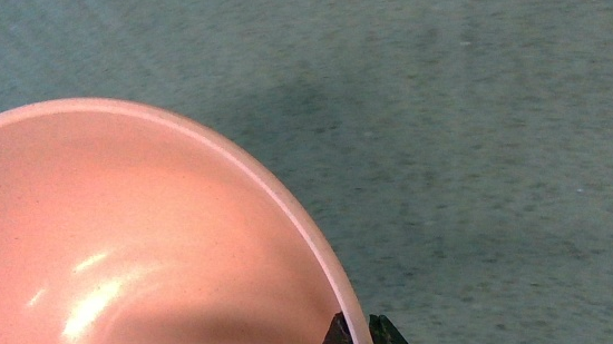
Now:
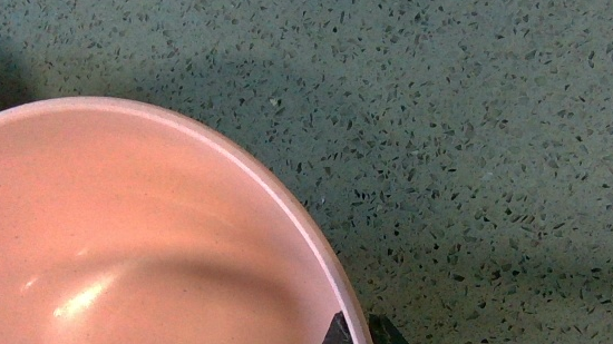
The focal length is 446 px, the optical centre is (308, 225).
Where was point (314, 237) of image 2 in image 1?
moved
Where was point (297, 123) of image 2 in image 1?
hidden
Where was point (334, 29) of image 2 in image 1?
hidden
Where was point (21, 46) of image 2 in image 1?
hidden
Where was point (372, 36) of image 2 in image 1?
hidden
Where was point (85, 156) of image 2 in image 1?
moved
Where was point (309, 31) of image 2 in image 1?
hidden
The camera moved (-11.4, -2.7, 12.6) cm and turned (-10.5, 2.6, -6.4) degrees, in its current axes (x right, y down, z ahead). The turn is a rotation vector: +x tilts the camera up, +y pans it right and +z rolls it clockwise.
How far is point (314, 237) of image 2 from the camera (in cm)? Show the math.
In image 1: it moved, so can't triangulate
Estimated depth ~ 8.0 cm
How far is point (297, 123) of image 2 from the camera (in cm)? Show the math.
In image 1: hidden, so can't triangulate
Estimated depth ~ 15.6 cm
